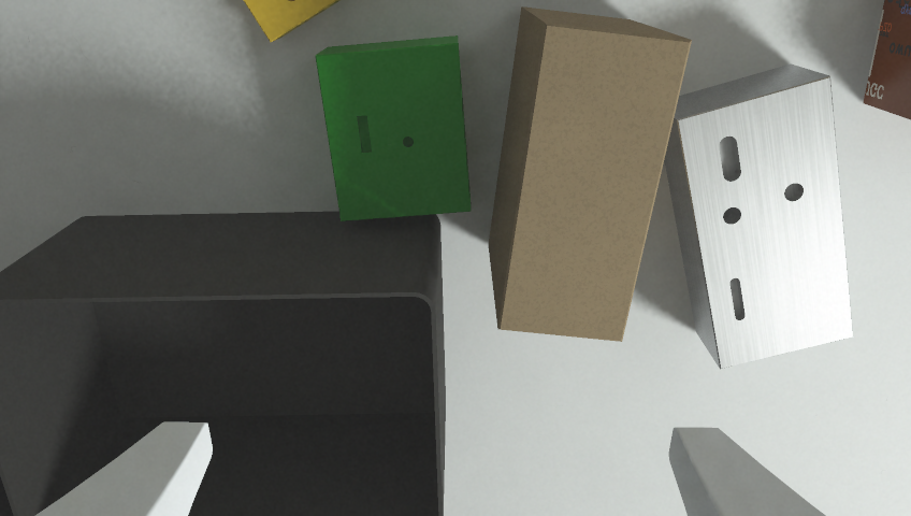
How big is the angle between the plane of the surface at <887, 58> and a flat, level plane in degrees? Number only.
90

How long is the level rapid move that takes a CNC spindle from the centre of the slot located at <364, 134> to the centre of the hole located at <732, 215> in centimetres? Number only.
16

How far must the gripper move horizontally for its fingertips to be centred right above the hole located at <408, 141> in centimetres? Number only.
2

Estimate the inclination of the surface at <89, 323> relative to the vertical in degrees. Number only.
0

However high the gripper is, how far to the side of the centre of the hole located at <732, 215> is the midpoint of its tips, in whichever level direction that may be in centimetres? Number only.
12

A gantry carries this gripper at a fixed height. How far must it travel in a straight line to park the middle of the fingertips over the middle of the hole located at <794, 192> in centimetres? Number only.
15

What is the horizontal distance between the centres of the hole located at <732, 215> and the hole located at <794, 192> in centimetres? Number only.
3

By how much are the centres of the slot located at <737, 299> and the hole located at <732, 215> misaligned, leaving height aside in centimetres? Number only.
4

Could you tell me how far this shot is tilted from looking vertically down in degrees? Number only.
23

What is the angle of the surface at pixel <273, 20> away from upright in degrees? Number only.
90

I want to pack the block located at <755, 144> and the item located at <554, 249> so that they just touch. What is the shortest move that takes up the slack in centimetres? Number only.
2

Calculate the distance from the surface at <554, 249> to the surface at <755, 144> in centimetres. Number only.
10

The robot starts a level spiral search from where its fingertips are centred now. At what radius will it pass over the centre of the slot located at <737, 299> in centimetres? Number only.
14

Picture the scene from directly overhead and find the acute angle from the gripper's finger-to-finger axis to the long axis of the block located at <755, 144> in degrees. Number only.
73

